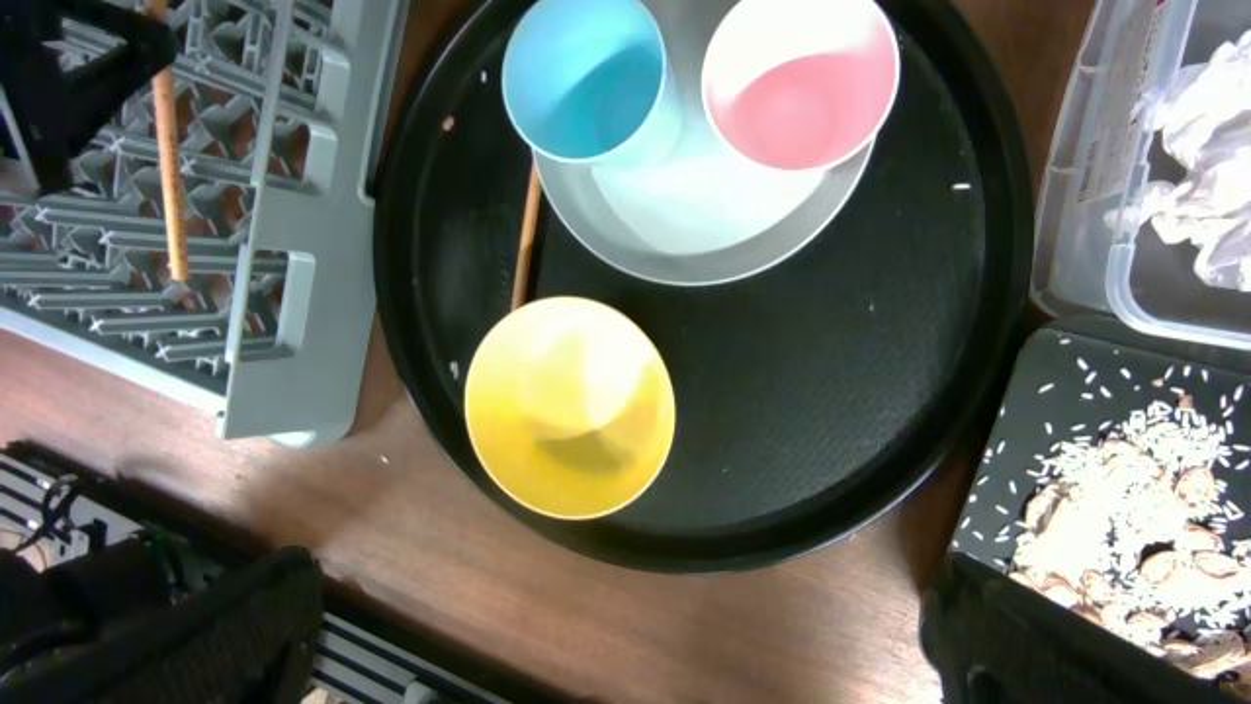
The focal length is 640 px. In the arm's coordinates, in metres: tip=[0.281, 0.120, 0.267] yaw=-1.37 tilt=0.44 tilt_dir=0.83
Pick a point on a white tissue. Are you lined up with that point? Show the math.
White tissue: at (1203, 118)
Spot straight below the gripper: (754, 377)
Gap right in the picture ≈ 0.188 m
Gap up in the picture ≈ 0.121 m
Picture right, in the arm's axes = (cos(yaw), sin(yaw)) = (cos(-1.37), sin(-1.37)) = (0.199, -0.980)
Picture up, in the arm's axes = (-sin(yaw), cos(yaw)) = (0.980, 0.199)
Move = gap right · picture right + gap up · picture up = 0.188 · (0.199, -0.980) + 0.121 · (0.980, 0.199) = (0.156, -0.160) m
New position = tip + move = (0.281, 0.120) + (0.156, -0.160) = (0.437, -0.040) m
Distance to move = √(0.156² + (-0.160)²) = 0.223 m
Lined up (within 0.02 m)? 0.223 ≥ 0.02, so no
